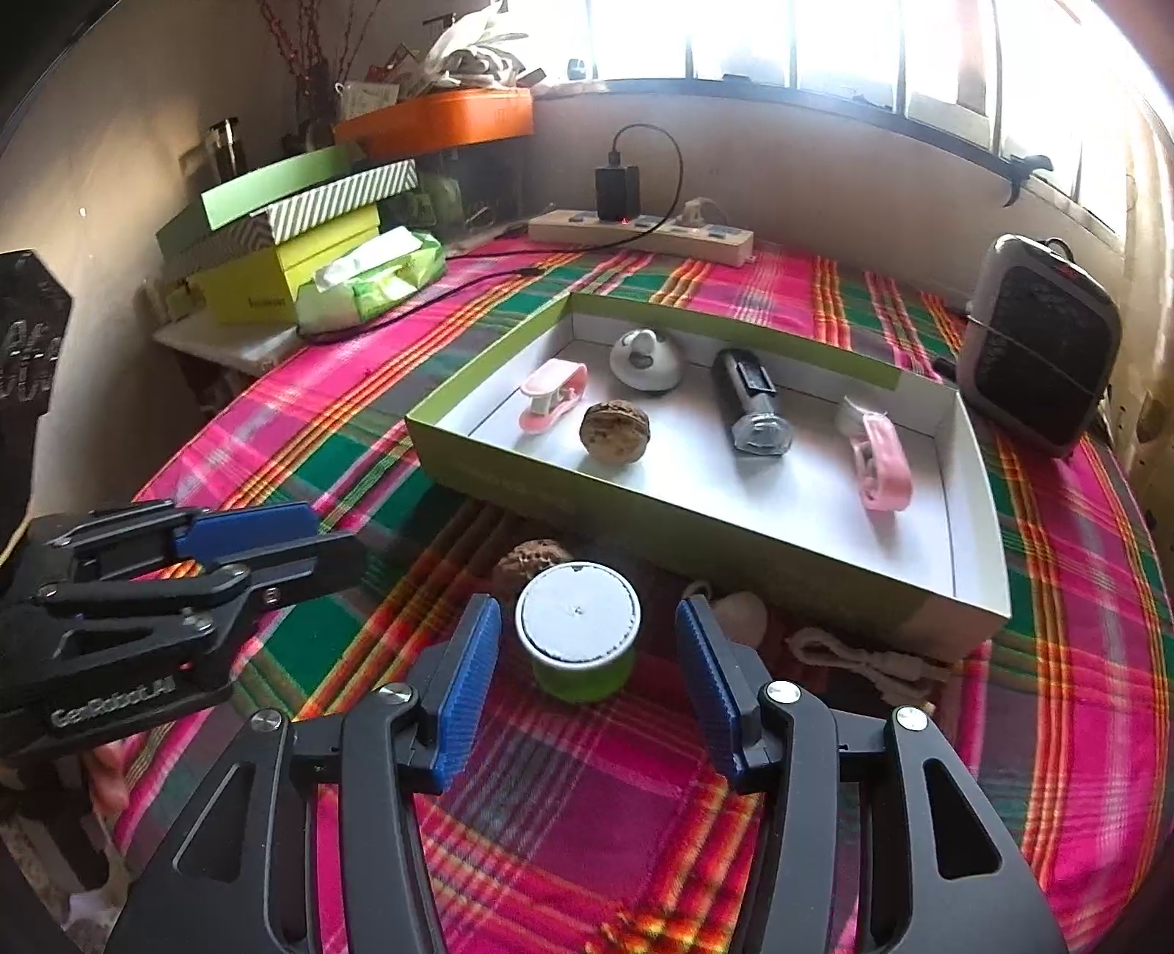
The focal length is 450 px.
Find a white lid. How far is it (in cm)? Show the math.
Pixel: (578, 635)
Edges: (515, 616), (640, 616)
Apparent size = 640 − 515 = 125 px
True size ≈ 3.4 cm
Distance from the camera = focal length × true size / apparent size = 450 × 3.4 / 125 = 12.2 cm
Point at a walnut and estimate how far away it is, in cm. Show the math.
Pixel: (615, 431)
Edges: (582, 422), (647, 443)
Apparent size = √((647 − 582)² + (443 − 422)²) = 68 px
True size ≈ 2.9 cm
Distance from the camera = focal length × true size / apparent size = 450 × 2.9 / 68 = 19.2 cm
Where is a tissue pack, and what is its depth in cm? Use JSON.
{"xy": [375, 283], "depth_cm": 32.9}
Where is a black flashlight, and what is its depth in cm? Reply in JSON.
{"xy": [750, 401], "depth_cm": 19.7}
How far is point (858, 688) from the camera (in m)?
0.124
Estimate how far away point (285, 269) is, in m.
0.336
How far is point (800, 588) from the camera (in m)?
0.130
